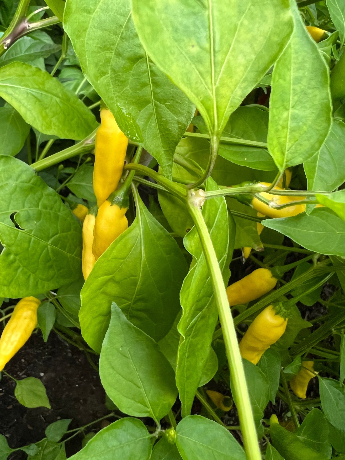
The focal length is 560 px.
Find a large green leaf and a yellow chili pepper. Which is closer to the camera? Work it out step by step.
Large green leaf: pixel (200, 300), depth ≈ 28.5 cm
Yellow chili pepper: pixel (108, 156), depth ≈ 33.2 cm
Comparison: 28.5 < 33.2
Answer: large green leaf
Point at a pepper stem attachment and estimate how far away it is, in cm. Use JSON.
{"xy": [126, 186], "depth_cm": 34.7}
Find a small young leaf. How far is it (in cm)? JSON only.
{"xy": [140, 370], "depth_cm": 29.6}
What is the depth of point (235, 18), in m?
0.235
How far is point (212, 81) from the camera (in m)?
0.244
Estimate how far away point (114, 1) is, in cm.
26.3
